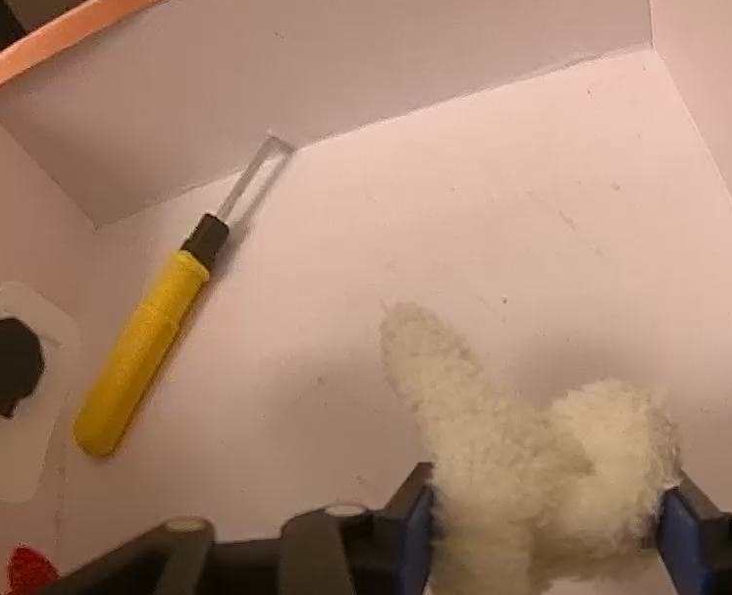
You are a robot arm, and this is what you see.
Input: How far into the scene is the spot at <702, 271>, counting from the camera, in centimeters? Roughly is fine.
Output: The depth is 23 cm.
Input: Point to the screwdriver, then give the depth in centimeters.
Output: <144, 357>, 29 cm
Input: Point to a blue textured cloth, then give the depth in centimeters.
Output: No blue textured cloth in view, so I can't say.
Input: How far away from the viewer does the spot at <80, 425> sit, in centimeters? Roughly is fine.
Output: Looks like 29 cm.
